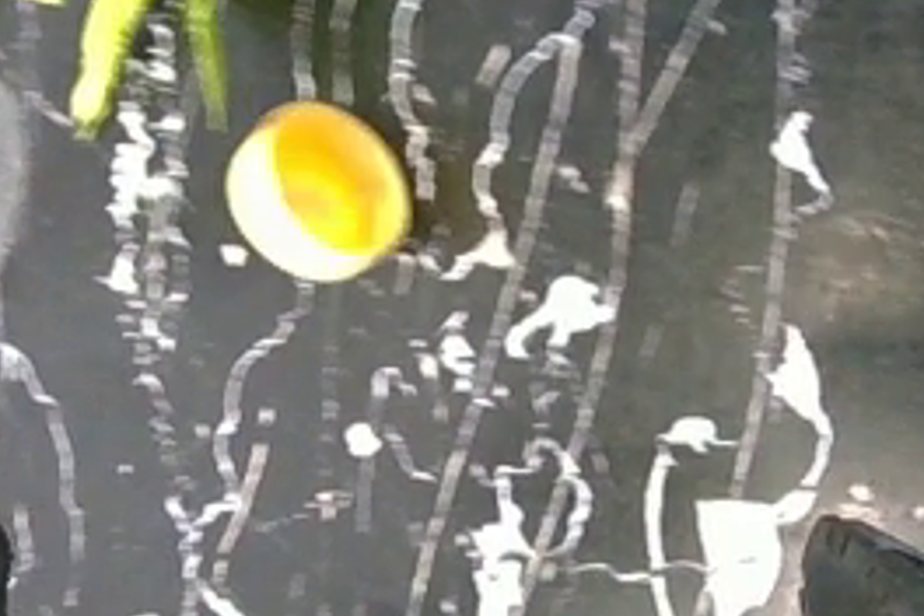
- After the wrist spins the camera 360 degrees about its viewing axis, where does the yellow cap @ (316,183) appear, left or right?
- left
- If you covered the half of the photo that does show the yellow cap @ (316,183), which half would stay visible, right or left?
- right
